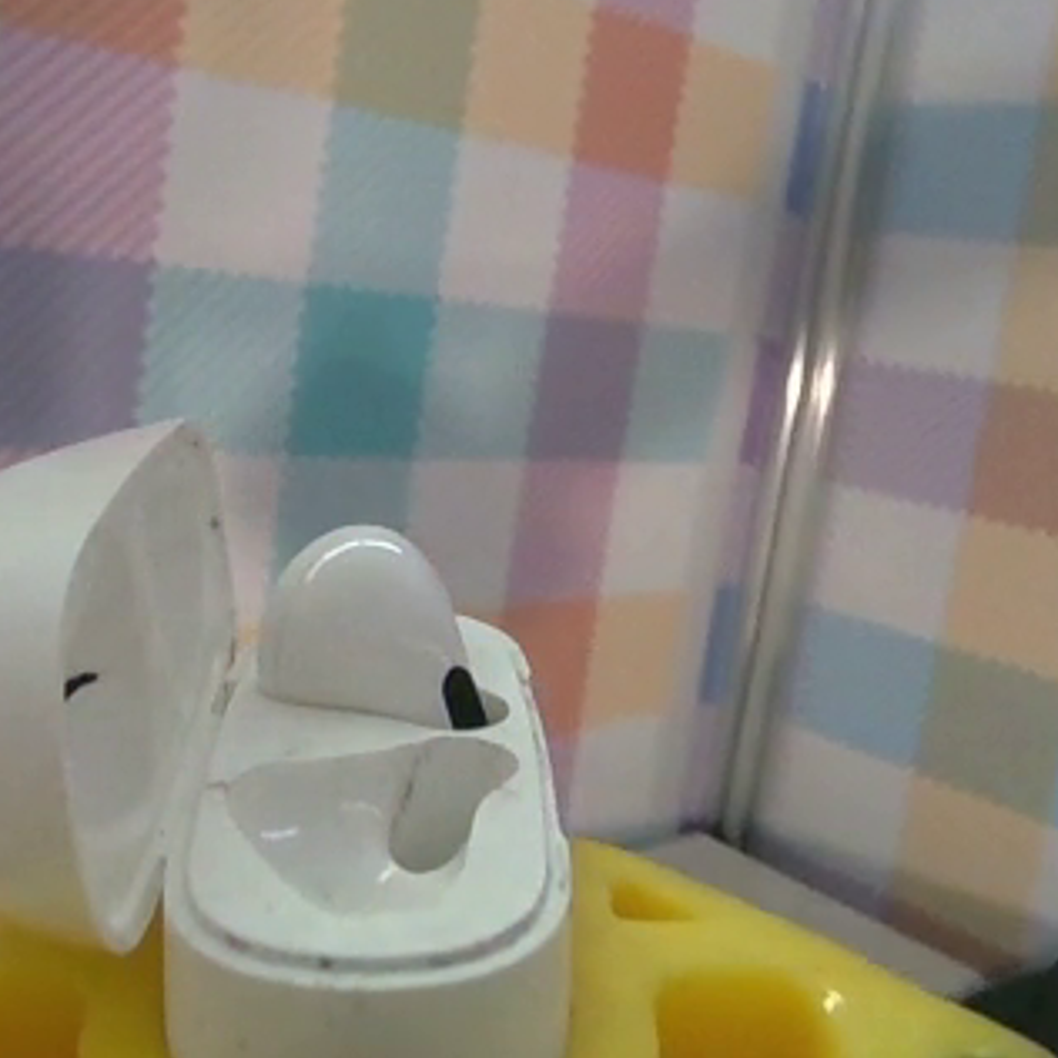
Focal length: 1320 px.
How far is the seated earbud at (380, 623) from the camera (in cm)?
8.2
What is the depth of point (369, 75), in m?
0.66
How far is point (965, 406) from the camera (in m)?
0.85
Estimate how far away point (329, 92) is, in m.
0.64
